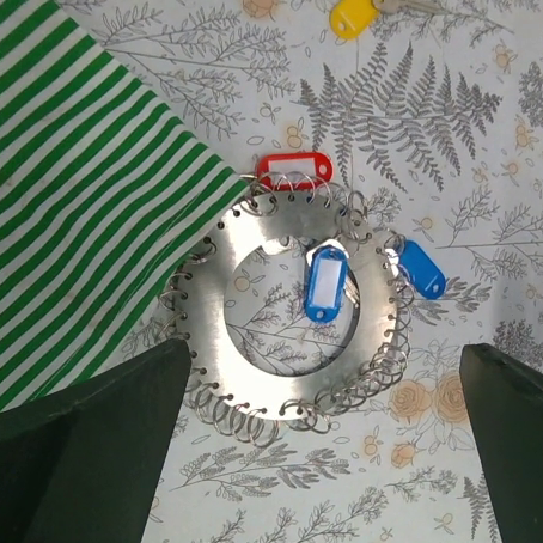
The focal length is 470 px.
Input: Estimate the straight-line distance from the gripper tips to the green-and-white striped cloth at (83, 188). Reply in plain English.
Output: Approximately 16.3 centimeters.
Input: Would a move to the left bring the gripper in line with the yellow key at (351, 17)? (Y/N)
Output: N.
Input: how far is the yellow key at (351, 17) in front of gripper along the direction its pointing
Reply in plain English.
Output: Approx. 24.5 centimeters.
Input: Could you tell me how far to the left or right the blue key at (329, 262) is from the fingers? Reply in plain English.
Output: Roughly 0.1 centimeters right for the blue key at (329, 262).
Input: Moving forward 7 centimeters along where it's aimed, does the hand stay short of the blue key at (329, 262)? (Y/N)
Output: Y.
